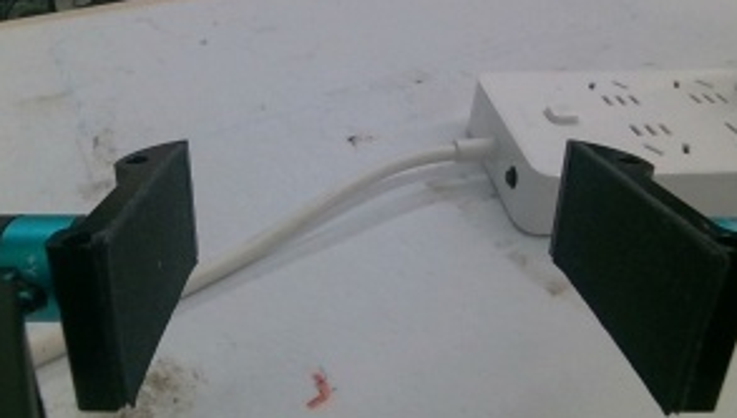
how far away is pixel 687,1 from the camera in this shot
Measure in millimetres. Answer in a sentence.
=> In camera coordinates, pixel 687,1 has a depth of 453 mm.
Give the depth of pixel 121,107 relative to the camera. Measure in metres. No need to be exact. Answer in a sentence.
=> The estimated depth of pixel 121,107 from the camera is 0.29 m.
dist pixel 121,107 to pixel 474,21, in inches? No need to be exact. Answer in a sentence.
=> As the crow flies, pixel 121,107 to pixel 474,21 is 10 in.
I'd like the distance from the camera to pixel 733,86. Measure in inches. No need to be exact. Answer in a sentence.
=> Pixel 733,86 has a depth from the camera of 11 in.
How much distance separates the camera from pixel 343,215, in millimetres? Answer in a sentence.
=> From the viewpoint of this photo, pixel 343,215 is 229 mm away.
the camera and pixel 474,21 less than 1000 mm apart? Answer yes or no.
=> Yes
